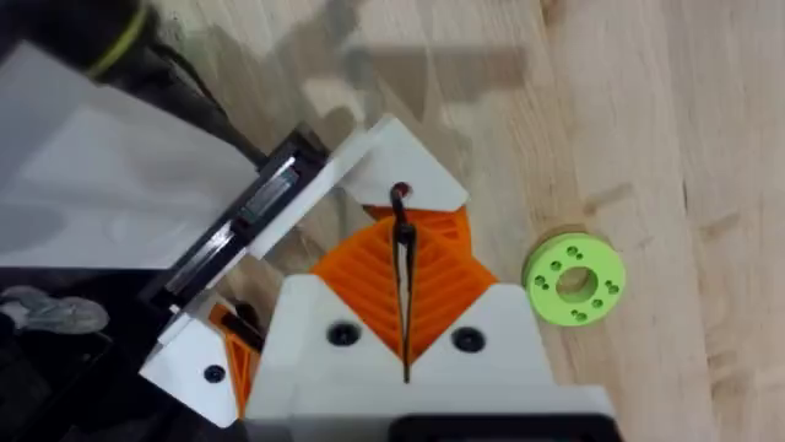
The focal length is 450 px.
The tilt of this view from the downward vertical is 18 deg.
